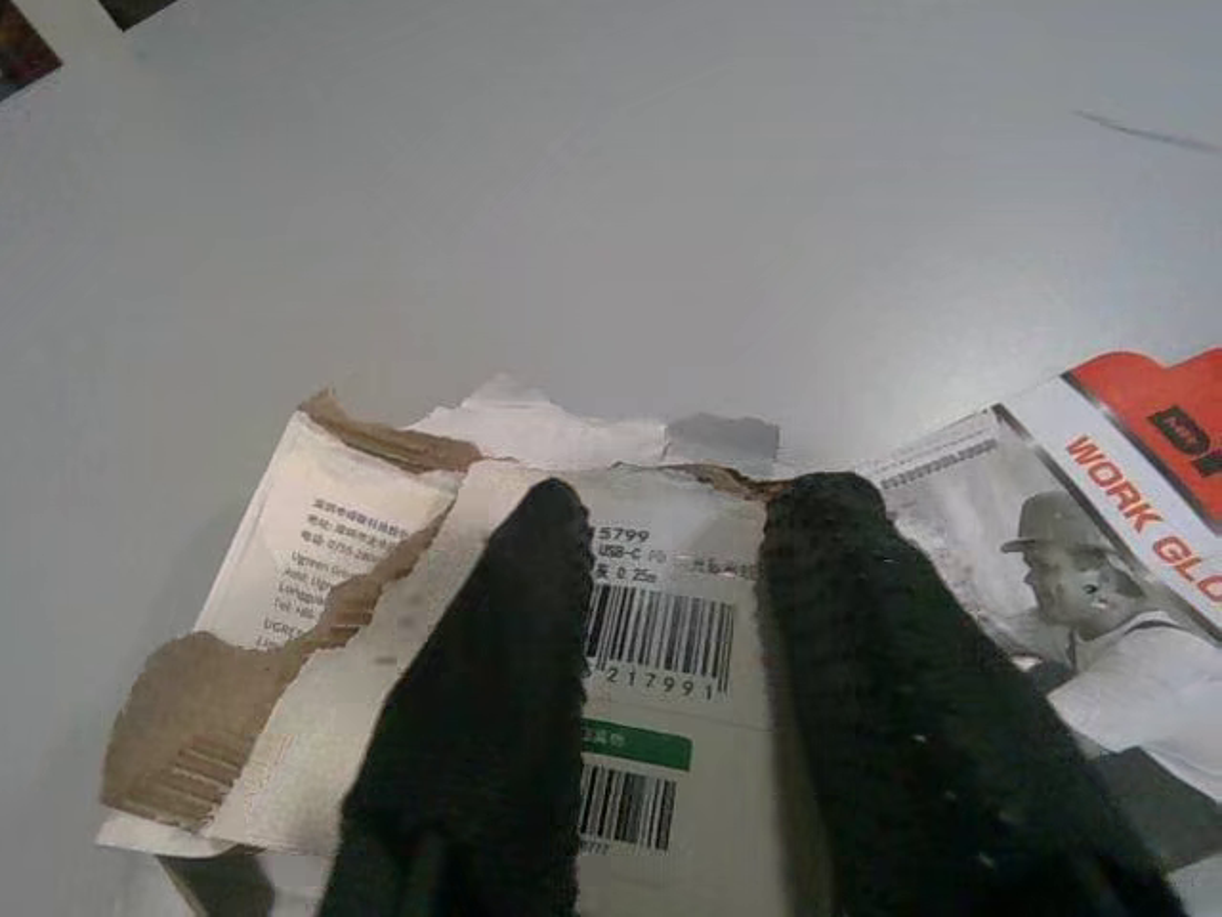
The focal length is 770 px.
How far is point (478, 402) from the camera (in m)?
0.175
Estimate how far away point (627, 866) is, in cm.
8.8
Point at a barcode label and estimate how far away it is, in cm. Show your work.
Pixel: (680, 635)
Opposite edges: (655, 667), (668, 592)
Span in the image = √((668 − 655)² + (667 − 592)²) = 76 px
Real span ≈ 1.0 cm
Distance = focal length × real span ÷ span in the image = 770 × 1.0 ÷ 76 = 10.1 cm
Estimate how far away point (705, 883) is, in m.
0.085
